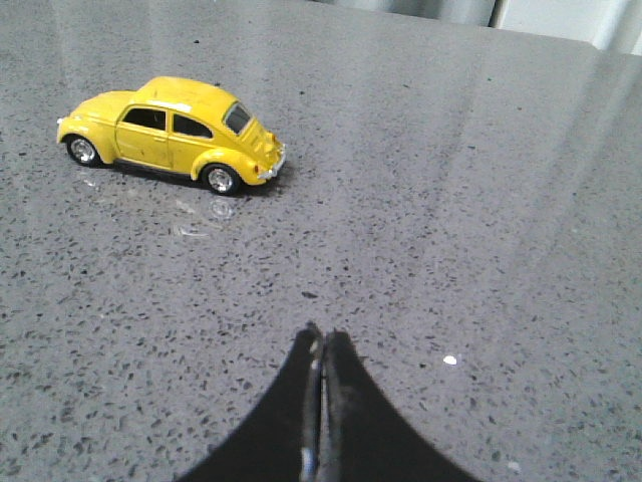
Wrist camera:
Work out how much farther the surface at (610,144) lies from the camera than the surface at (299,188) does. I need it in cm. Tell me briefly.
10.0 centimetres behind.
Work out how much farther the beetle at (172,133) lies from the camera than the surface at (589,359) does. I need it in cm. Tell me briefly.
4.3 centimetres behind.
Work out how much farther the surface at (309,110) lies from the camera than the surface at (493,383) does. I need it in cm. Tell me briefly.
16.3 centimetres behind.
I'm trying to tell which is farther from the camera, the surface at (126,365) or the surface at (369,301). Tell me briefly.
I'd go with the surface at (369,301).
